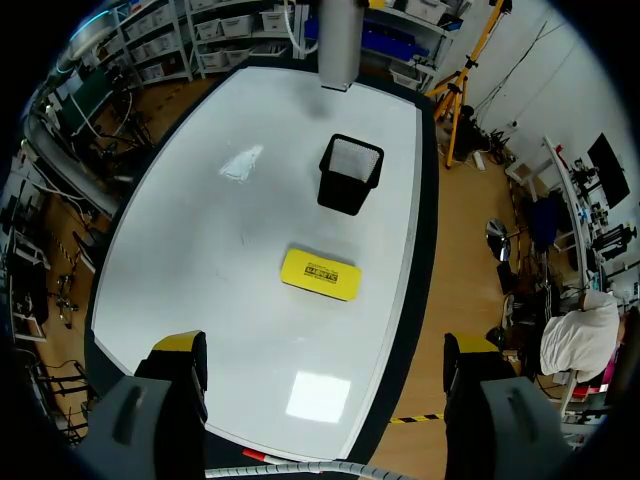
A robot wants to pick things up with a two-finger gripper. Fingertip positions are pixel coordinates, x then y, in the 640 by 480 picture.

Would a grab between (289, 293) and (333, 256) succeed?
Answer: Yes

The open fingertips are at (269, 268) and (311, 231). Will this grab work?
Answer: No

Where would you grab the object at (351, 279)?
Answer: [[313, 300], [326, 255]]

